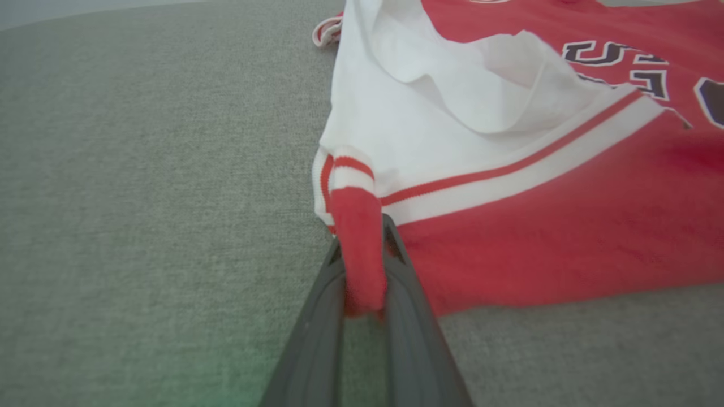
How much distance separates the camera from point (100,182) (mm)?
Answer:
Maybe 114mm.
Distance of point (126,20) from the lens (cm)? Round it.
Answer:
It's 20cm away.
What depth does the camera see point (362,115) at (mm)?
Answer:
Approximately 129mm.
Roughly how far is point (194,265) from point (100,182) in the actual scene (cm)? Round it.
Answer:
Looks like 7cm.
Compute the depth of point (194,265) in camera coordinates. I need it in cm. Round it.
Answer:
Roughly 10cm.
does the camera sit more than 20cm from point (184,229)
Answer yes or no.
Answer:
No
